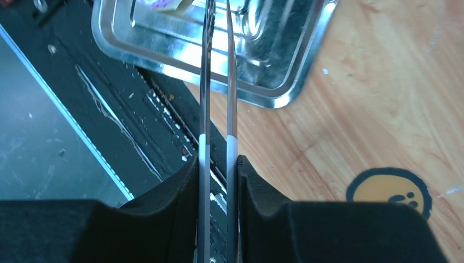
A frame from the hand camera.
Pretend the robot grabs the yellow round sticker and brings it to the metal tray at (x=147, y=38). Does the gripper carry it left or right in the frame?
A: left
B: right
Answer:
A
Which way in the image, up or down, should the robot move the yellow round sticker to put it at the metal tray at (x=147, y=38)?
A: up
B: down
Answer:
A
